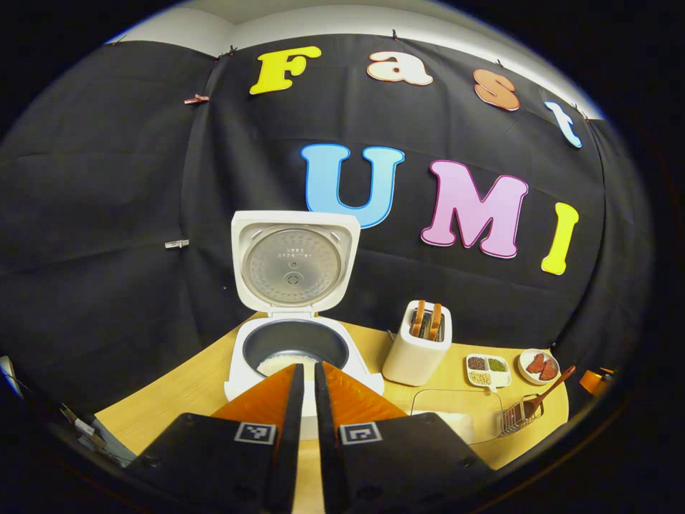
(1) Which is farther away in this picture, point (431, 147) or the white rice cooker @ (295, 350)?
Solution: point (431, 147)
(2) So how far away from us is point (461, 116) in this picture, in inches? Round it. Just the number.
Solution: 21
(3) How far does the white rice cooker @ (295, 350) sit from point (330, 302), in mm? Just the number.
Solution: 150
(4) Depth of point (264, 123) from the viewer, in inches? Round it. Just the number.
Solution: 27
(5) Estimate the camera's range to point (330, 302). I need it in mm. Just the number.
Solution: 508
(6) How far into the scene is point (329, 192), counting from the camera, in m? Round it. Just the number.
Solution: 0.70
